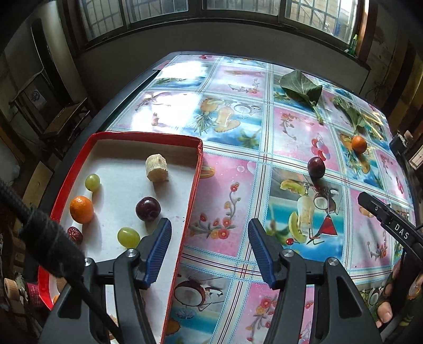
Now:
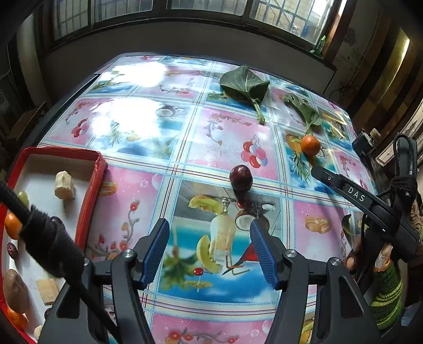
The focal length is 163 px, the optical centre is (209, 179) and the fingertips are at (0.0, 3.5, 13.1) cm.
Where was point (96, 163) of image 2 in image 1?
[199, 147]
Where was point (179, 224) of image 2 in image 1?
[274, 202]
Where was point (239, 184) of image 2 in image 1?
[316, 172]
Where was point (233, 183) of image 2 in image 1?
[311, 171]
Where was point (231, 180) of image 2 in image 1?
[309, 168]
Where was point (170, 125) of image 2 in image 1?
[251, 120]
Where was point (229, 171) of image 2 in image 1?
[307, 162]
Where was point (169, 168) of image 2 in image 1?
[260, 157]
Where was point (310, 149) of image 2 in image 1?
[359, 147]
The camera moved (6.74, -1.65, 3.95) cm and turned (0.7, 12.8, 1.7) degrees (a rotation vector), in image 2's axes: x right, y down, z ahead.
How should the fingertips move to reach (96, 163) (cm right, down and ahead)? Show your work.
Match in image 1: (199, 147)
Lens distortion: too large to triangulate
Estimated depth ≈ 14.6 cm
Right of the camera ≈ -12.3 cm
Down from the camera ≈ -1.7 cm
Offset = (right, down, depth) - fingertips = (-12.3, -1.7, 14.6) - (0.0, 3.5, 13.1) = (-12.3, -5.2, 1.5) cm
Between the fingers? no
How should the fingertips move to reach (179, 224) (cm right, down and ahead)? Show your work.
Match in image 1: (274, 202)
Lens distortion: too large to triangulate
Estimated depth ≈ 16.0 cm
Right of the camera ≈ -3.1 cm
Down from the camera ≈ 4.6 cm
Offset = (right, down, depth) - fingertips = (-3.1, 4.6, 16.0) - (0.0, 3.5, 13.1) = (-3.1, 1.1, 2.9) cm
Between the fingers? no
